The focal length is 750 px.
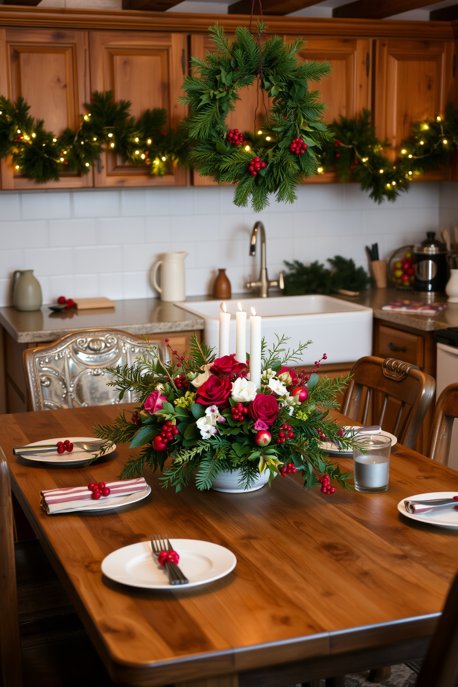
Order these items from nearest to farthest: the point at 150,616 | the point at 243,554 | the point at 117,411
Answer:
1. the point at 150,616
2. the point at 243,554
3. the point at 117,411

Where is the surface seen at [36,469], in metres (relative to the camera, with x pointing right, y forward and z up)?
(-0.46, 1.80, -0.30)

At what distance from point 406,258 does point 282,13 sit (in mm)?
1394

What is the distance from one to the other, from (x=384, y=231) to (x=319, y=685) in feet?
8.81

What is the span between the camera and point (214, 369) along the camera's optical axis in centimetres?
154

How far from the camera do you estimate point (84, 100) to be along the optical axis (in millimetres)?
3189

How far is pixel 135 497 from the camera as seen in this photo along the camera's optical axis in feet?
5.14

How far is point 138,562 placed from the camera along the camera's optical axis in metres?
1.27

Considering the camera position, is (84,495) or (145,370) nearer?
(84,495)

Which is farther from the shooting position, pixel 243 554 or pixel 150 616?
pixel 243 554

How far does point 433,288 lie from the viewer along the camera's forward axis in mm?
3809

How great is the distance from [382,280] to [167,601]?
315cm

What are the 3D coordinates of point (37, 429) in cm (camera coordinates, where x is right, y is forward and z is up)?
(-54, 213, -24)

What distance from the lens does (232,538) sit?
1.39m

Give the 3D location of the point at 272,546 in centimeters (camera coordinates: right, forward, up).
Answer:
(8, 135, -36)

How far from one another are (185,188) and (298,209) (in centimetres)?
62

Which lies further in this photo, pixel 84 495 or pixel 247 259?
pixel 247 259

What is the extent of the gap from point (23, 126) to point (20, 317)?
2.63 feet

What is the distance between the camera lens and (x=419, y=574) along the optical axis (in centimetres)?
124

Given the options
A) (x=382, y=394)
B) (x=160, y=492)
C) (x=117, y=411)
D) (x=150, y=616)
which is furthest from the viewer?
(x=382, y=394)

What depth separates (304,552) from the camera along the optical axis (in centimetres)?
133

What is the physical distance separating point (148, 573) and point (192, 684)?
24 centimetres

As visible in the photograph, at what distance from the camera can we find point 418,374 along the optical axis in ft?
6.85
